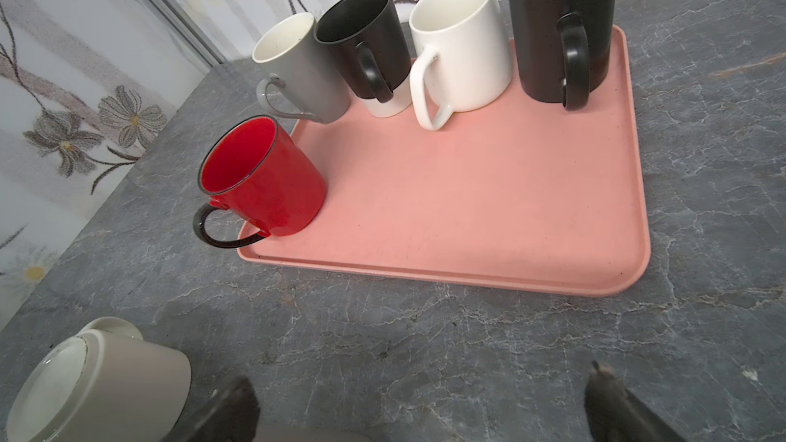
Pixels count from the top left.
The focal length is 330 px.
Straight-line range from the fingertips to the cream mug at column 98, row 404: 29 centimetres.
Straight-line range from the fingertips to the pink tray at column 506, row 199: 21 centimetres.
Straight-line range from the fingertips to the grey mug at column 294, row 59: 35 centimetres.
Straight-line range from the fingertips to the red mug at column 258, row 177: 25 centimetres.
